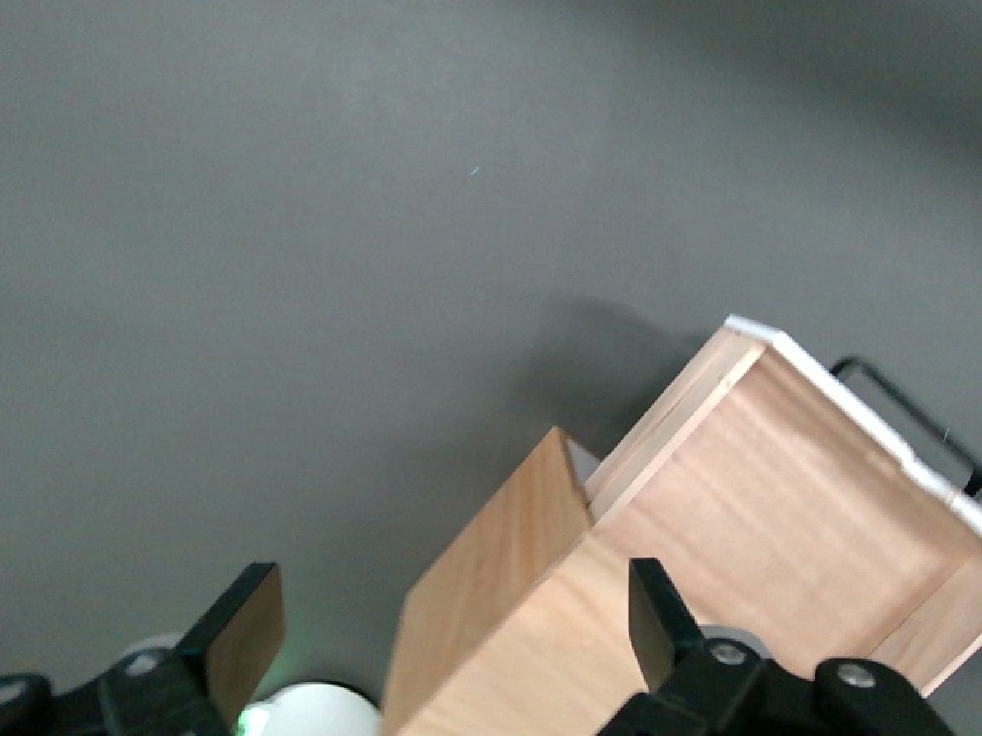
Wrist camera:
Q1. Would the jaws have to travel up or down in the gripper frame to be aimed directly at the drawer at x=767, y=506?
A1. down

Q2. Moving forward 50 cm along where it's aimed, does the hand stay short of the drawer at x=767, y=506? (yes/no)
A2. no

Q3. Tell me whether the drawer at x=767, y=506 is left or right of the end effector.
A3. right

